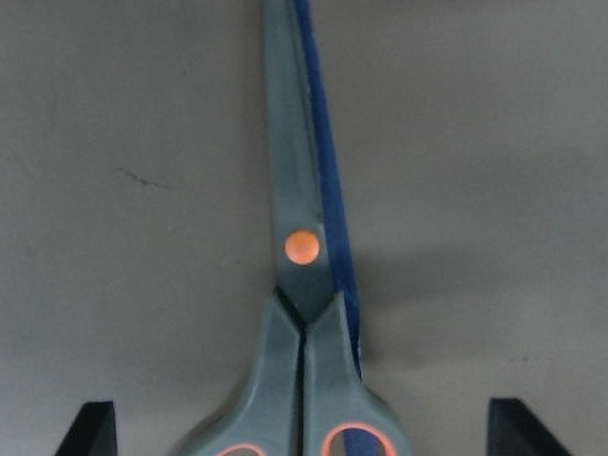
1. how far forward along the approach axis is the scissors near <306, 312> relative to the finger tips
Close to 2.6 cm.
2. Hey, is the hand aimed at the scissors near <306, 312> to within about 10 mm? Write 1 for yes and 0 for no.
0
